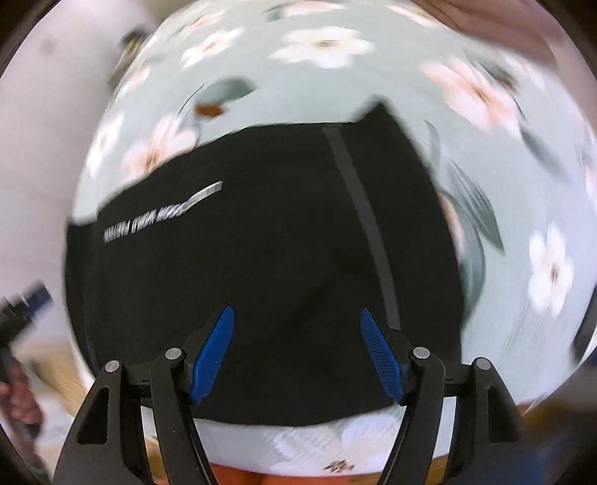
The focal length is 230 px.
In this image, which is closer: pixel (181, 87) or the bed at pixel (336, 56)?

The bed at pixel (336, 56)

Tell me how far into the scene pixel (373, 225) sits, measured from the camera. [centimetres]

19.2 centimetres

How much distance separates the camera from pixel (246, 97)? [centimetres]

33.6 centimetres

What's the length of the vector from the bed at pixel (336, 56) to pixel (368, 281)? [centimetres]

41.7 centimetres

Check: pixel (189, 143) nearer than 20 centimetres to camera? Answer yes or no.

No

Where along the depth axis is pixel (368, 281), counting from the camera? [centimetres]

18.5 centimetres

